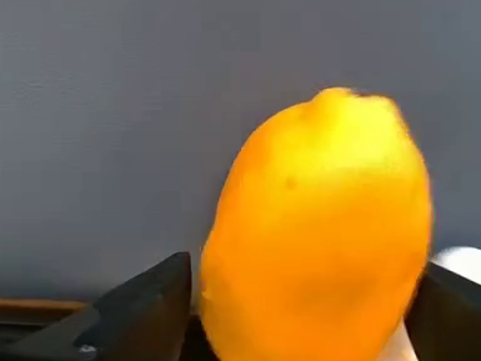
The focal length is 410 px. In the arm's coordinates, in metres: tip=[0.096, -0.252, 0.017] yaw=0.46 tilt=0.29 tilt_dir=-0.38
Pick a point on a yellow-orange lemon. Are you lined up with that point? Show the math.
Yellow-orange lemon: pixel (316, 232)
Where the gripper would land: (282, 270)
Gap right in the image ≈ 0.000 m
Gap up in the image ≈ 0.028 m
Image right, in the arm's axes = (cos(yaw), sin(yaw)) = (cos(0.46), sin(0.46)) = (0.896, 0.444)
Image up, in the arm's axes = (-sin(yaw), cos(yaw)) = (-0.444, 0.896)
Move = gap right × image right + gap up × image up = 0.000 × (0.896, 0.444) + 0.028 × (-0.444, 0.896) = (-0.012, 0.025) m
Goal = tip + move = (0.096, -0.252) + (-0.012, 0.025) = (0.084, -0.227) m
Length of the move = √((-0.012)² + 0.025²) = 0.028 m
Lined up (within 0.02 m)? 0.028 ≥ 0.02, so no
